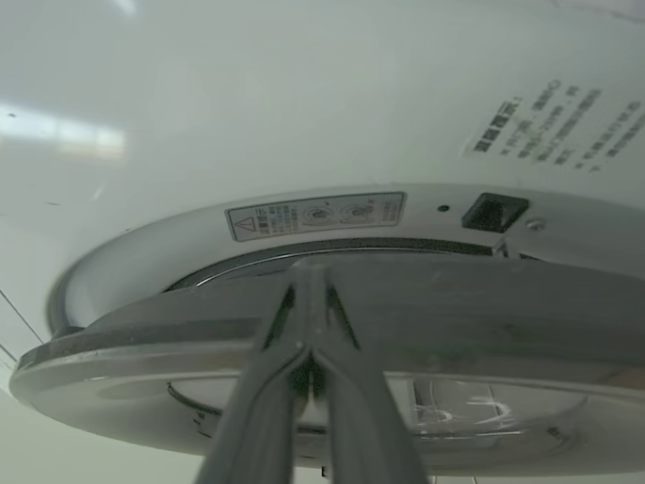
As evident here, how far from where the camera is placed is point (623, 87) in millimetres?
144

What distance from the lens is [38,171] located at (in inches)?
6.82

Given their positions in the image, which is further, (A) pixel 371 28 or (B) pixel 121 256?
(B) pixel 121 256

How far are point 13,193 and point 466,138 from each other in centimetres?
17.7

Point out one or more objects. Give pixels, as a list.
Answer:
- door [458,333]

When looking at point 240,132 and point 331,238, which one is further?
point 331,238

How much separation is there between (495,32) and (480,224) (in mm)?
108

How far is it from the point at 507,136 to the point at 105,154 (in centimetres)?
14.1

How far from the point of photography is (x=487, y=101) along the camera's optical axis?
14.9cm

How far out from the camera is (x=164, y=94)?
145mm

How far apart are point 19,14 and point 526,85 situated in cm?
14.7

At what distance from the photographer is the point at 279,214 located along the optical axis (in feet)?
0.72

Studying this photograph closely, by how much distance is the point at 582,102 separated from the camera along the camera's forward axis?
0.15m

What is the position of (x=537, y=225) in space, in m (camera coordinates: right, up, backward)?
(0.099, 0.008, -0.219)

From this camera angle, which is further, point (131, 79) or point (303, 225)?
point (303, 225)

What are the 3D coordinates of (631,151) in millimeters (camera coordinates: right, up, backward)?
(107, 31, -164)

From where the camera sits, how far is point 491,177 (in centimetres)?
17.6

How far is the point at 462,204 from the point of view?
8.33 inches
